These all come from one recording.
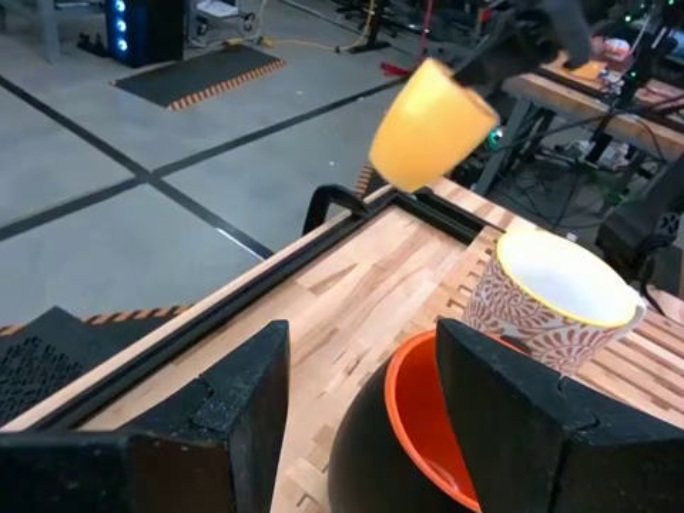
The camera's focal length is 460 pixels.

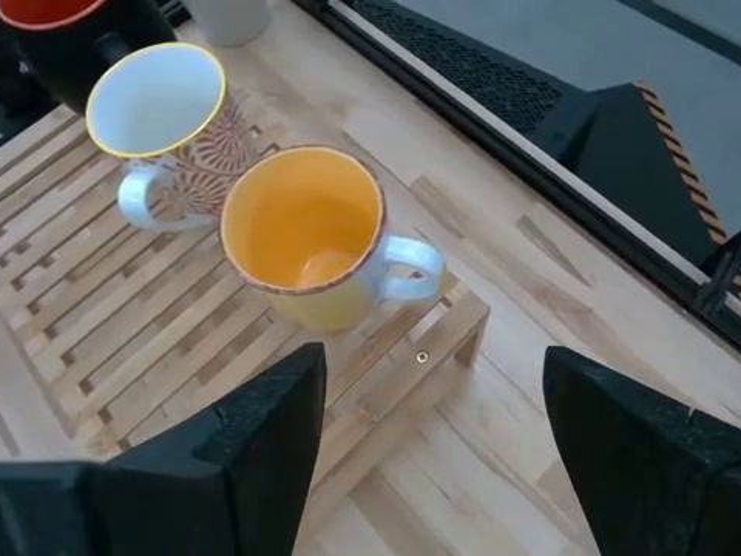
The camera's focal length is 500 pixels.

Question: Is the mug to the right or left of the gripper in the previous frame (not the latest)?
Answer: Right

